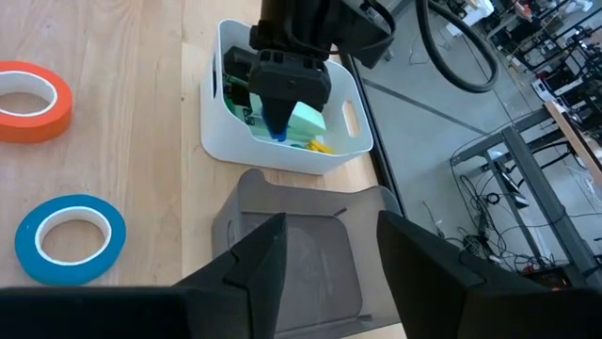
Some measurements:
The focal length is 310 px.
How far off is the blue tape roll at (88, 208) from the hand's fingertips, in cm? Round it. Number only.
21
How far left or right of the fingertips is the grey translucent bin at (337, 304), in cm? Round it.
right: 3
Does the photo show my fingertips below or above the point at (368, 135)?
Below
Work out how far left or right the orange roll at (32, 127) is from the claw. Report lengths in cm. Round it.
left: 22
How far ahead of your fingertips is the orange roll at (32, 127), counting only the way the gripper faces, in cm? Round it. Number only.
13
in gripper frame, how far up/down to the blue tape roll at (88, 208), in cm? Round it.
down: 5
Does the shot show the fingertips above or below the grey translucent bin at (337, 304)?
Above
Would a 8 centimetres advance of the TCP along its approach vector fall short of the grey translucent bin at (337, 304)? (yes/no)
Yes
